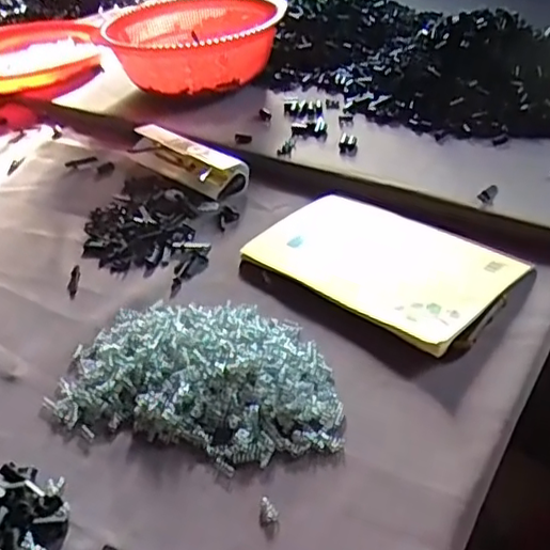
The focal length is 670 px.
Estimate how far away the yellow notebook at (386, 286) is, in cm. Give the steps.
Opposite edges: (240, 250), (533, 271)
Real size ≈ 24.5 cm
Size in pixels = √((533 - 240)² + (271 - 250)²) = 294 px
Distance = focal length × real size / size in pixels = 670 × 24.5 / 294 = 55.8 cm
